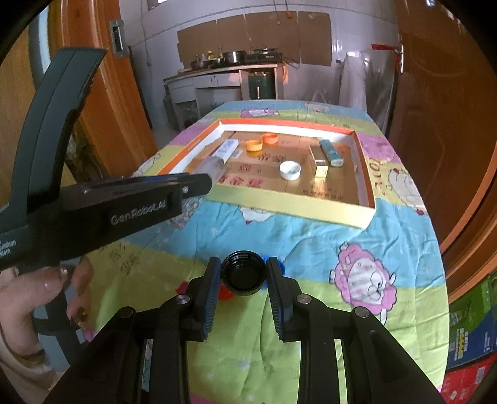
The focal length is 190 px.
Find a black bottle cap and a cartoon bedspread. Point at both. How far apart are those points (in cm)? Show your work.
Black bottle cap: pixel (244, 277), depth: about 11.8 cm
Cartoon bedspread: pixel (311, 242), depth: about 19.4 cm
Difference in the image plane: about 7.1 cm
Depth difference = 19.4 - 11.8 = 7.6 cm
Distance = sqrt(difference in the image plane^2 + depth difference^2) = sqrt(7.1^2 + 7.6^2) = 10.4 cm
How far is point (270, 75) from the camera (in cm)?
142.2
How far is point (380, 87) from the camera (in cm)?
102.0
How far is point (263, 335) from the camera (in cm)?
13.6
